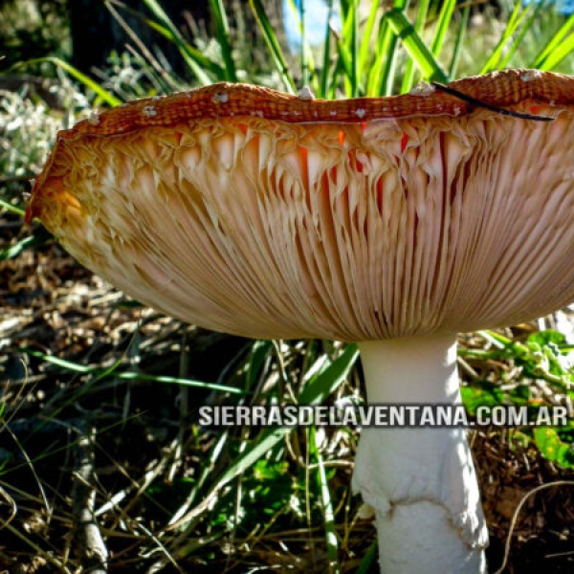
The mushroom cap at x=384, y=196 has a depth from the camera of 22.9 cm.
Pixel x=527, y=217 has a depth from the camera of 23.6 cm.
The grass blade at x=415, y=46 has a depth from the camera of 31.3 cm.
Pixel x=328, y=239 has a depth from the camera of 23.7 cm.
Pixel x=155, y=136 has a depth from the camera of 22.3 cm.
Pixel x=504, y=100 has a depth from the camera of 21.7 cm.
